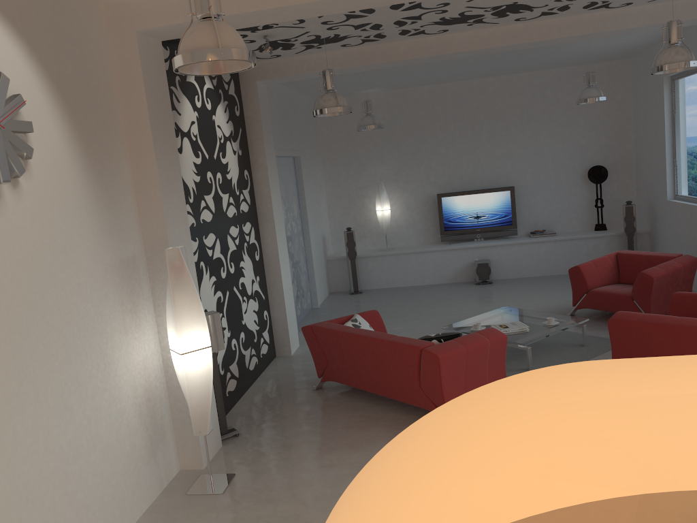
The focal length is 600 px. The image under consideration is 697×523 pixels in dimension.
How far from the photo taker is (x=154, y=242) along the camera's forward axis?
14.7ft

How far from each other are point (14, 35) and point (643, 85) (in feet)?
30.6

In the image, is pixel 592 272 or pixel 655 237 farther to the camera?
pixel 655 237

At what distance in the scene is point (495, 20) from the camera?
6.14m

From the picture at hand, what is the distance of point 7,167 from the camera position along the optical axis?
306 cm

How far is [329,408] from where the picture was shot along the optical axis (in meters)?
5.66

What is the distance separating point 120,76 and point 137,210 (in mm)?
952

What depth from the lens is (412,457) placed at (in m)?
1.16

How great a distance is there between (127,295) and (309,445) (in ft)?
6.24

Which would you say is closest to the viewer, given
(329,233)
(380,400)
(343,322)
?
(380,400)

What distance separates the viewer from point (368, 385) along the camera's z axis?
5.49 m

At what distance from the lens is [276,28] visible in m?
5.46

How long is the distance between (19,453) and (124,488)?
1053mm

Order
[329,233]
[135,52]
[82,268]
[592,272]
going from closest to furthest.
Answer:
[82,268], [135,52], [592,272], [329,233]

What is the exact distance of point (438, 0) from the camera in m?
5.10

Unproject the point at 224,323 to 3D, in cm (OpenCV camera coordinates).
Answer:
(-121, 60, 593)

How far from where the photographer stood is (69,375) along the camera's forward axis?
3517 millimetres

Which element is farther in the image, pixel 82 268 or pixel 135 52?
pixel 135 52

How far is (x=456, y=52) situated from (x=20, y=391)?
17.6 ft

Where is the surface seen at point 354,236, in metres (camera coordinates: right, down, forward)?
(0.10, -0.43, 10.53)

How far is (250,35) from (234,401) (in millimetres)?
3517

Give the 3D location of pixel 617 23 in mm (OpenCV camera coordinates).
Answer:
(2792, -2474, 6276)

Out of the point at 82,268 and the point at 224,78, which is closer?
the point at 82,268
